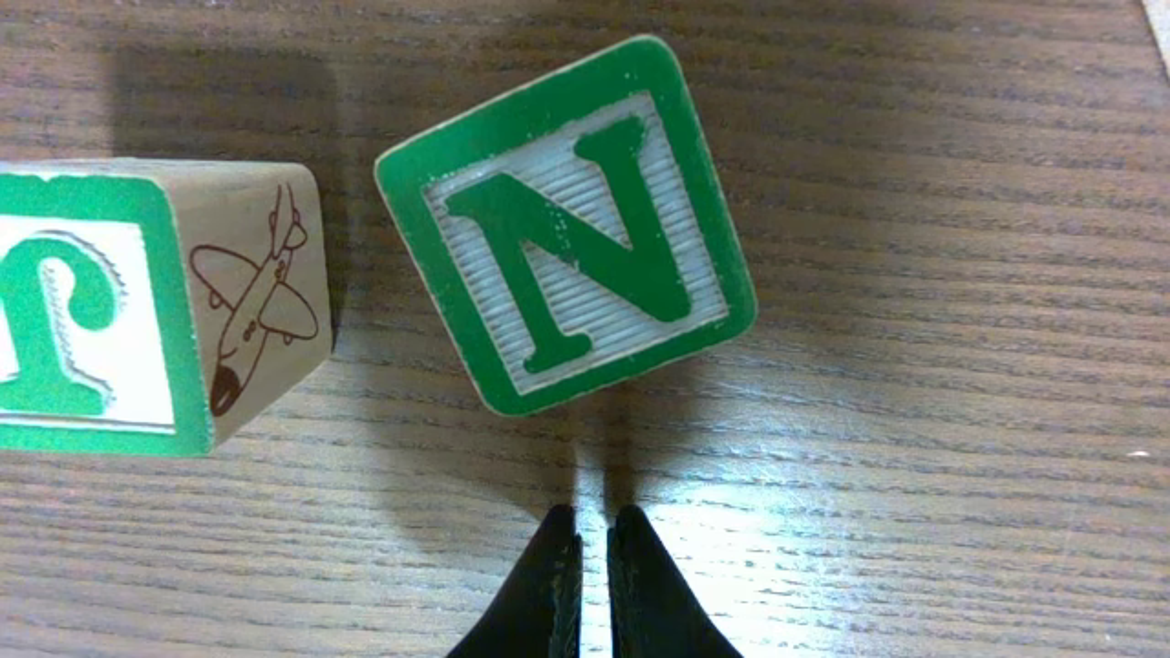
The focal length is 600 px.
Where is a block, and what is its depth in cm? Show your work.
Pixel: (554, 198)
Endpoints: (514, 91), (636, 375)
Apparent size = √((636 − 514)² + (375 − 91)²) = 309 px
Actual size ≈ 2.9 cm
Distance = focal length × actual size ÷ apparent size = 600 × 2.9 ÷ 309 = 5.6 cm
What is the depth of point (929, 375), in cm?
9.2
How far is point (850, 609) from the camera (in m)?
0.105
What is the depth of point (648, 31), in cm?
7.9
